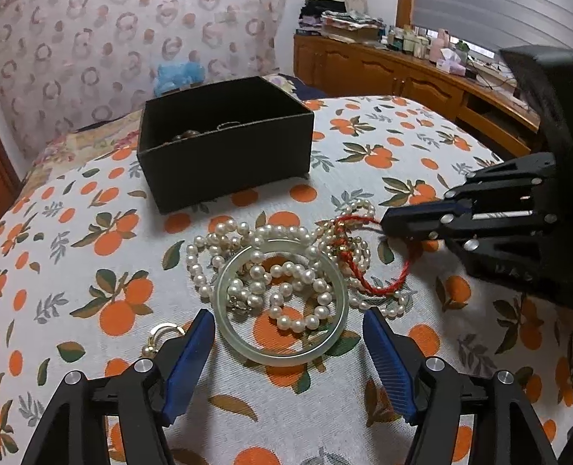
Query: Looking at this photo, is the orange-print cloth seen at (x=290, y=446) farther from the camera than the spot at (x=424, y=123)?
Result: nope
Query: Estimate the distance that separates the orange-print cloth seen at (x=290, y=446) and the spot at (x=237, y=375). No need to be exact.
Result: about 4 cm
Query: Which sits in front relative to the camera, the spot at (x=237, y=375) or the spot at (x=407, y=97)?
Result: the spot at (x=237, y=375)
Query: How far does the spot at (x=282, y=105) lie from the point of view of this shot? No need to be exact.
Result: about 22 cm
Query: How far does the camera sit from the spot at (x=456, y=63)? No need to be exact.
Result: about 95 cm
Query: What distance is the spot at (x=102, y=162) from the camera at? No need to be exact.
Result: about 24 cm
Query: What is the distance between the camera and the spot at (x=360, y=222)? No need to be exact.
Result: about 18 cm
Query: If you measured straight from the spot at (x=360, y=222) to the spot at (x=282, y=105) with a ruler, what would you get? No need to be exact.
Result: about 13 cm
